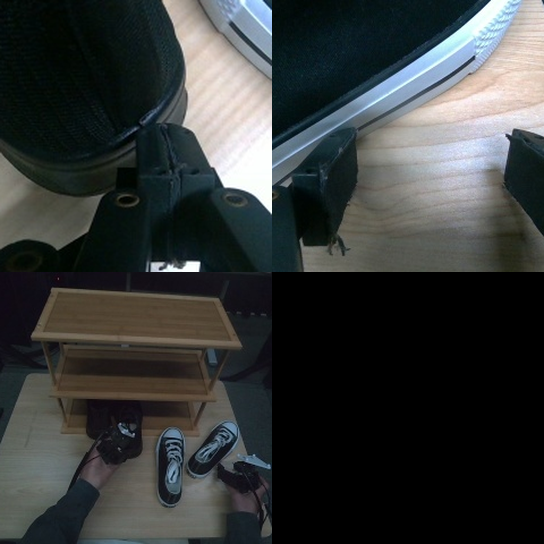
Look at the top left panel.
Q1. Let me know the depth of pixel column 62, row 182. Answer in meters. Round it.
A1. roughly 0.13m

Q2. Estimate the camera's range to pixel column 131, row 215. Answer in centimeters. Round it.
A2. roughly 7cm

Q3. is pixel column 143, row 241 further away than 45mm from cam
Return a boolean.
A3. true

